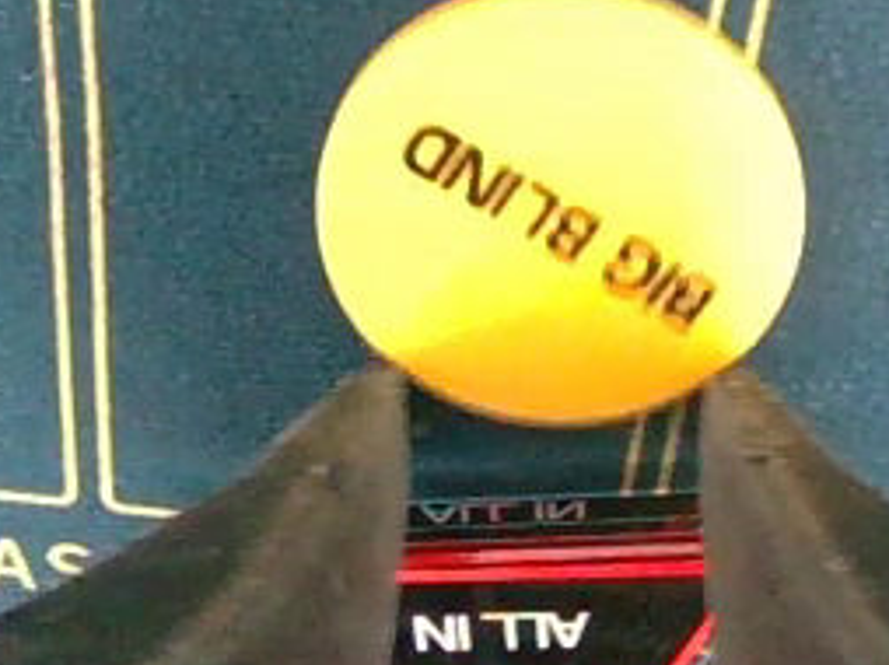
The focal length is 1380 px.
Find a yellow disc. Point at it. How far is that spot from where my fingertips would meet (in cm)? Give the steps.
Where the fingertips would meet: pixel (551, 403), depth ≈ 14.9 cm
Yellow disc: pixel (558, 187), depth ≈ 12.9 cm
Ahead = object depth − fingertip depth = 12.9 − 14.9 = -2.0 cm
Right of the fingertips ≈ 0.1 cm
Down from the fingertips ≈ -2.3 cm
Distance = √(ahead² + right² + down²) = √((-2.0)² + 0.1² + (-2.3)²) = 3.0 cm
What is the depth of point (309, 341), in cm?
14.6
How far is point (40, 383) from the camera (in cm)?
15.0
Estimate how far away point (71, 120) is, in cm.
13.5
